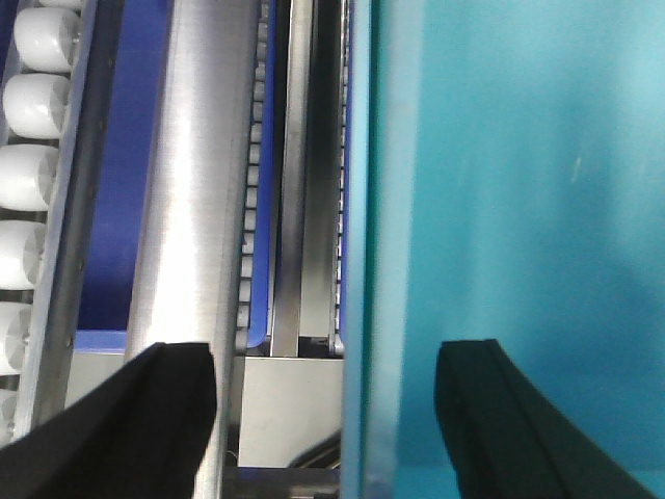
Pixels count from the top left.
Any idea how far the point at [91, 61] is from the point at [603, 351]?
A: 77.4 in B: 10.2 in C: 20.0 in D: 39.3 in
B
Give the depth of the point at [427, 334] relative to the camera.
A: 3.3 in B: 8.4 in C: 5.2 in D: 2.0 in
B
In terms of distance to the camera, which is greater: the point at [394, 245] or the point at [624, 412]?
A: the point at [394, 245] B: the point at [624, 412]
B
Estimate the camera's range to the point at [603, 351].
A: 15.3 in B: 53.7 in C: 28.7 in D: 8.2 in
D
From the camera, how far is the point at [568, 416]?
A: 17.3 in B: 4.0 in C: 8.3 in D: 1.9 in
C
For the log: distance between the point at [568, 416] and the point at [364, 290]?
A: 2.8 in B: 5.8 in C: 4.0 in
B
